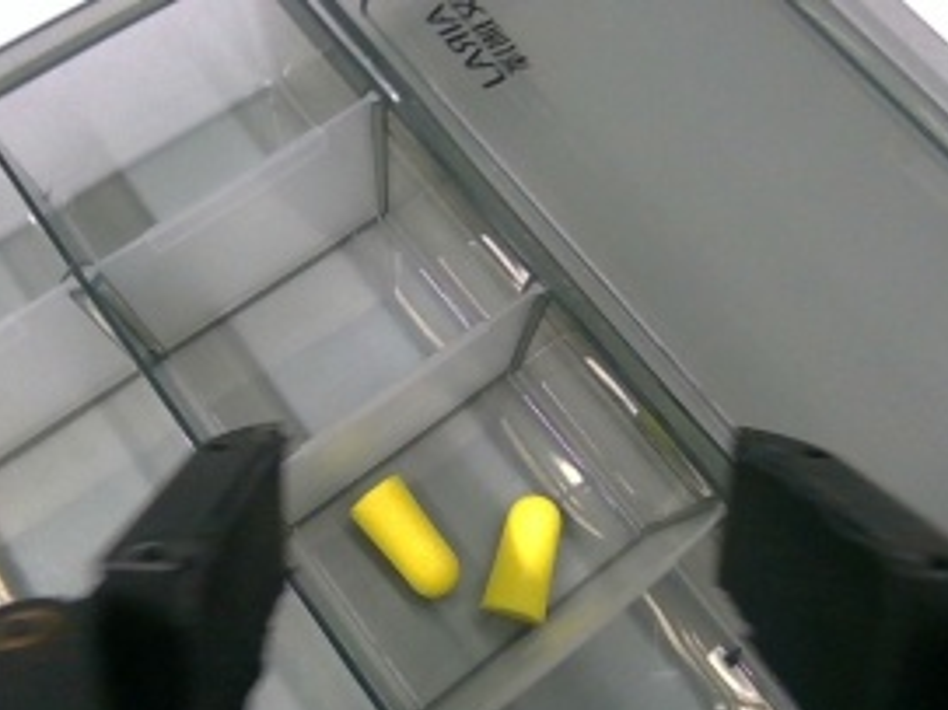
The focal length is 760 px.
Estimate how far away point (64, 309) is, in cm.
13.2
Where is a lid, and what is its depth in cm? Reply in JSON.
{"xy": [848, 288], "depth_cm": 17.9}
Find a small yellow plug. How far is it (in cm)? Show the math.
Location: (390, 515)
Edge pixels: (370, 490), (449, 588)
Size in the image = sqrt((449 - 370)^2 + (588 - 490)^2) = 126 px
Physical size ≈ 2.4 cm
Depth = focal length * physical size / size in the image = 760 * 2.4 / 126 = 14.5 cm
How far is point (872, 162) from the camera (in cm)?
18.8
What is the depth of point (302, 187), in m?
0.148
